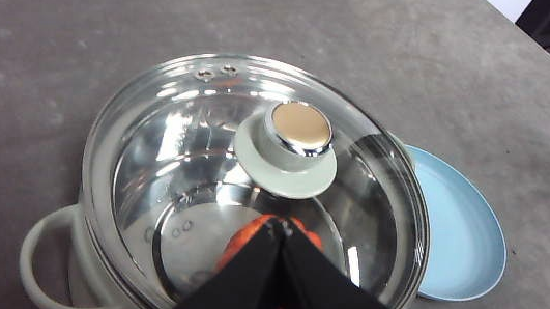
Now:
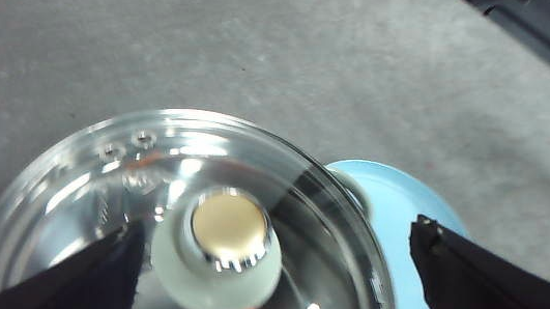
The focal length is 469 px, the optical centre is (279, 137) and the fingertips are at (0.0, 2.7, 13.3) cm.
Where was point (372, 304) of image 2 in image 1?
[409, 230]
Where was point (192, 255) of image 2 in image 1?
[269, 142]
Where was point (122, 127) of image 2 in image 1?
[214, 58]
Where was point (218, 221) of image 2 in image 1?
[292, 120]
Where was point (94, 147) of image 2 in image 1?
[191, 68]
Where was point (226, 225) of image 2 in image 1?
[298, 126]
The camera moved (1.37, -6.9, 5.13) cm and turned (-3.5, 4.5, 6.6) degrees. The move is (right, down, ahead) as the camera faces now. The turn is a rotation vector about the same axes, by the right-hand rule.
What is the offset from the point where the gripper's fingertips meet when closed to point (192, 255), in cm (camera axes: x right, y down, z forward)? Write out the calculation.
Match in image 1: (269, 142)
Lens distortion: small
With the camera's turn undone = (269, 142) rotated by (3.5, -4.5, -6.6) degrees = (231, 117)
Disparity in y = 117 - 255 = -138 px
Pixels from centre = 117 - 137 = -20 px
Depth = (focal length * move down - pixels from centre * move ahead) / disparity = (469 * (-6.9) - (-20) * 5.13) / (-138) = (-3236.1 - (-102.6)) / (-138) = -3133.5 / (-138) = 22.7 cm
Right of the camera = (x - centre x) * depth / focal length = (192 - 279) * 22.7 / 469 = -4.2 cm
Down from the camera = (y - centre y) * depth / focal length = (255 - 137) * 22.7 / 469 = 5.7 cm
Offset = (right, down, depth) - fingertips = (-4.2, 5.7, 22.7) - (0.0, 2.7, 13.3) = (-4.2, 3.0, 9.4) cm
Would the fingertips close on that exact spot? no
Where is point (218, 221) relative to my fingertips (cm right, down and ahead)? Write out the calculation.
Match in image 1: (292, 120)
Lens distortion: small
With the camera's turn undone = (292, 120) rotated by (3.5, -4.5, -6.6) degrees = (251, 92)
Disparity in y = 92 - 221 = -129 px
Pixels from centre = 92 - 137 = -45 px
Depth = (focal length * move down - pixels from centre * move ahead) / disparity = (469 * (-6.9) - (-45) * 5.13) / (-129) = (-3236.1 - (-230.85)) / (-129) = -3005.25 / (-129) = 23.3 cm
Right of the camera = (x - centre x) * depth / focal length = (218 - 279) * 23.3 / 469 = -3.0 cm
Down from the camera = (y - centre y) * depth / focal length = (221 - 137) * 23.3 / 469 = 4.2 cm
Offset = (right, down, depth) - fingertips = (-3.0, 4.2, 23.3) - (0.0, 2.7, 13.3) = (-3.0, 1.5, 10.0) cm
Would the fingertips close on that exact spot? no
